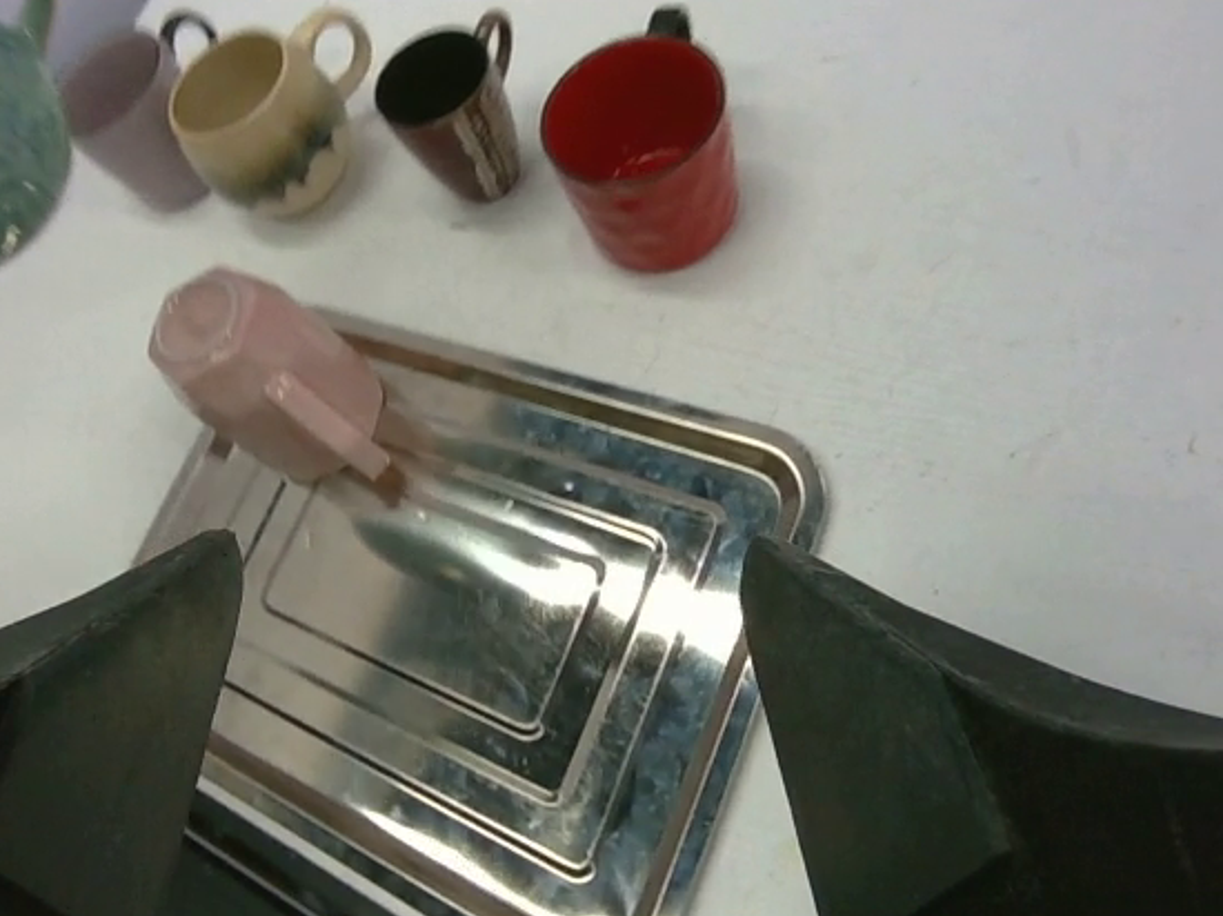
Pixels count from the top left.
How much jaw opening does the matte pink mug require? Answer in centimetres.
7.7
Estimate the camera's range to the matte pink mug. Answer in centimetres.
41.5
Give me the depth of the ridged steel tray. Answer in centimetres.
38.8
Now find how far the ridged steel tray @ (690, 648) is from the matte pink mug @ (259, 370). Answer in centimetres.
23.7
Give me the longest visible dimension of the matte pink mug. Answer in centimetres.
15.1
